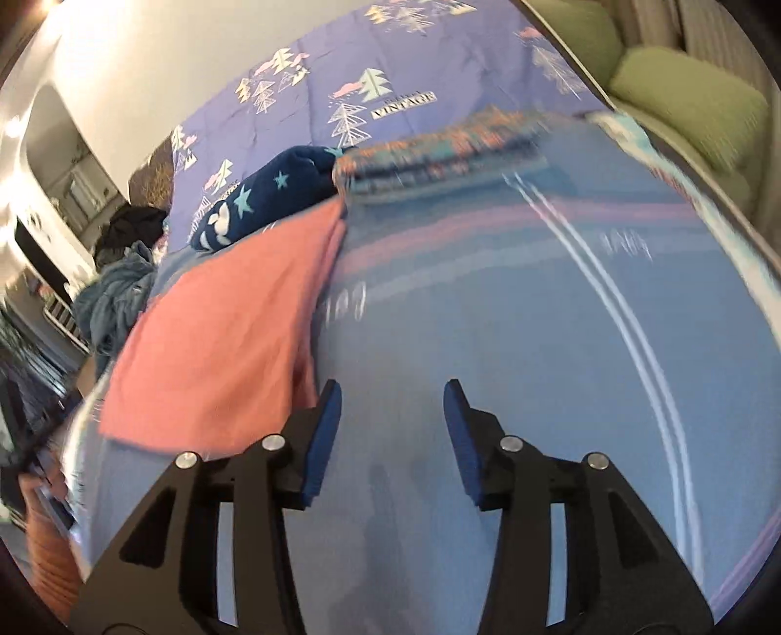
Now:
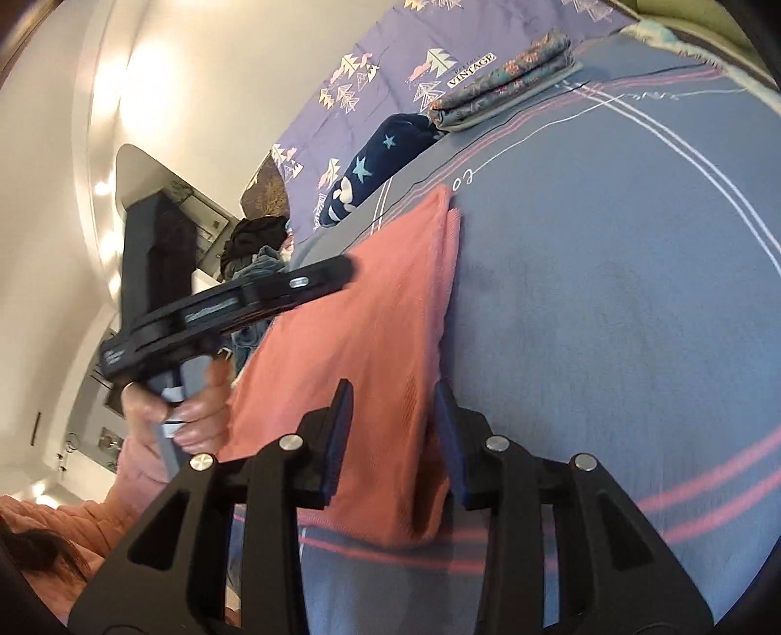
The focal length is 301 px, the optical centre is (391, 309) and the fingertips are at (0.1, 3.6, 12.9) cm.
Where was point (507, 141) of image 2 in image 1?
[425, 258]
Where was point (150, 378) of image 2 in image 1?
out of view
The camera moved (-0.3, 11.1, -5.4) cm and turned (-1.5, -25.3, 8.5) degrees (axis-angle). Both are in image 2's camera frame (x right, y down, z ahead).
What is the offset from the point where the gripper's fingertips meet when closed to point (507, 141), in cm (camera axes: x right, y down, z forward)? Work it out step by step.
Same point in image 1: (425, 258)
Lens distortion: too large to triangulate
Depth by eye ≈ 24.5 cm
Right of the camera ≈ 11.4 cm
Down from the camera ≈ -16.4 cm
From the fingertips = (right, down, depth) − fingertips = (11.4, -16.4, 24.5) − (0.1, 3.6, 12.9) = (11.3, -20.0, 11.6) cm
Between the fingers? no
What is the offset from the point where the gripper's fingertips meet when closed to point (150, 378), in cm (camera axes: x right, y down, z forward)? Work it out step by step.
Same point in image 1: out of view, so can't triangulate
Depth by eye ≈ 14.7 cm
Right of the camera ≈ -15.9 cm
Down from the camera ≈ 4.6 cm
From the fingertips = (right, down, depth) − fingertips = (-15.9, 4.6, 14.7) − (0.1, 3.6, 12.9) = (-16.0, 1.0, 1.8) cm
Between the fingers? no
